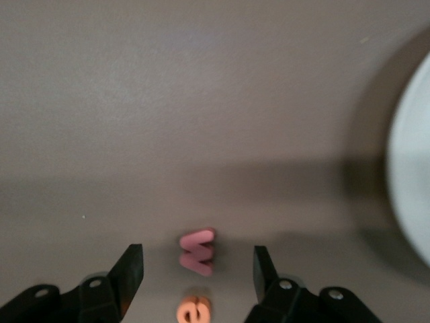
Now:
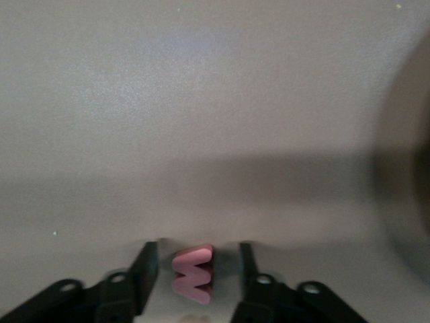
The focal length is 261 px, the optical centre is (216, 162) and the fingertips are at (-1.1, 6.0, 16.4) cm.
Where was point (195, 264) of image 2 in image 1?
[199, 243]
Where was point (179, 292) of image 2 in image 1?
[185, 265]
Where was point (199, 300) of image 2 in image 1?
[202, 273]
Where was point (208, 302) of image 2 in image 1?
[210, 274]
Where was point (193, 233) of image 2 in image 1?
[198, 219]
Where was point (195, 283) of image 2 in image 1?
[199, 259]
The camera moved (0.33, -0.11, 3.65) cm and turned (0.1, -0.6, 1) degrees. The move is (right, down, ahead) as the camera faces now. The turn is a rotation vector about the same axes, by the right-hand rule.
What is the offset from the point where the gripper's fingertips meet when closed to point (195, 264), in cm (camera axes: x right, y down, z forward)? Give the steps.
Match in image 1: (199, 243)
Lens distortion: small
Without the rotation = (199, 243) rotated by (-0.1, 0.6, -1) degrees = (203, 244)
Disparity in y = 244 - 264 = -20 px
Pixels from centre = 244 - 162 = 82 px
Depth = (focal length * move down - pixels from centre * move ahead) / disparity = (261 * (-0.11) - 82 * 3.65) / (-20) = (-28.71 - 299.3) / (-20) = -328.01 / (-20) = 16.4 cm
Right of the camera = (x - centre x) * depth / focal length = (195 - 216) * 16.4 / 261 = -1.3 cm
Down from the camera = (y - centre y) * depth / focal length = (264 - 162) * 16.4 / 261 = 6.4 cm
Offset = (right, down, depth) - fingertips = (-1.3, 6.4, 16.4) - (-1.1, 6.0, 16.4) = (-0.2, 0.4, 0.0) cm
Is that point where the fingertips would close? yes
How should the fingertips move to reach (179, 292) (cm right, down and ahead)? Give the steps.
Match in image 1: (185, 265)
Lens distortion: small
Without the rotation = (185, 265) rotated by (-0.1, 0.6, -1) degrees = (190, 266)
Disparity in y = 266 - 292 = -26 px
Pixels from centre = 266 - 162 = 104 px
Depth = (focal length * move down - pixels from centre * move ahead) / disparity = (261 * (-0.11) - 104 * 3.65) / (-26) = (-28.71 - 379.6) / (-26) = -408.31 / (-26) = 15.7 cm
Right of the camera = (x - centre x) * depth / focal length = (179 - 216) * 15.7 / 261 = -2.2 cm
Down from the camera = (y - centre y) * depth / focal length = (292 - 162) * 15.7 / 261 = 7.8 cm
Offset = (right, down, depth) - fingertips = (-2.2, 7.8, 15.7) - (-1.1, 6.0, 16.4) = (-1.1, 1.8, -0.7) cm
Is that point where the fingertips would close? maybe
